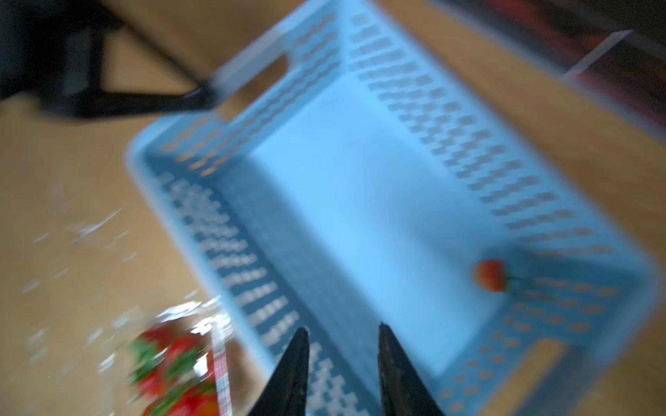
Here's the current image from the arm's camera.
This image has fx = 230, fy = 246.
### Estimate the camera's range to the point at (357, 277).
Roughly 22.3 cm from the viewpoint.

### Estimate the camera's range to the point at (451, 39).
Roughly 28.6 cm from the viewpoint.

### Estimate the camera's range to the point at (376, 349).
Roughly 20.9 cm from the viewpoint.

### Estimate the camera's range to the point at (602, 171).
Roughly 24.2 cm from the viewpoint.

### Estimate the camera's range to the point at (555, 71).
Roughly 27.3 cm from the viewpoint.

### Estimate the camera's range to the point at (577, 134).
Roughly 25.3 cm from the viewpoint.

